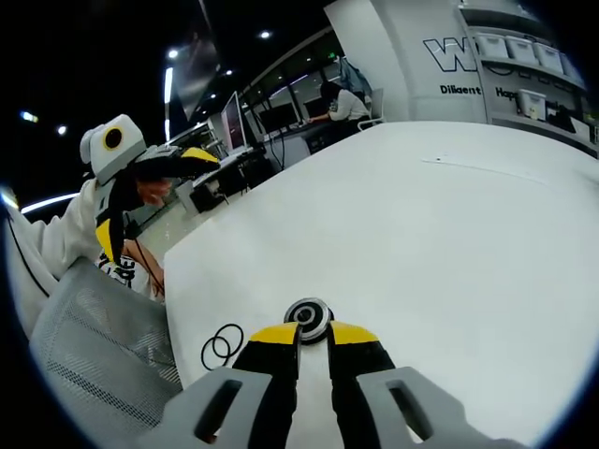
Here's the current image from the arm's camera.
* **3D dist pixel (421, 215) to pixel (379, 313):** 151 millimeters
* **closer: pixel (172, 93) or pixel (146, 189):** pixel (146, 189)
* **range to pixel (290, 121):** 2595 millimeters
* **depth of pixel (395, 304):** 153 millimeters
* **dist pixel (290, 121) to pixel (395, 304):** 2975 millimeters
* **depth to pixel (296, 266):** 241 millimeters
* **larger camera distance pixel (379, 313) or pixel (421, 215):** pixel (421, 215)
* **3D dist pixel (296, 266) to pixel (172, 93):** 4045 millimeters
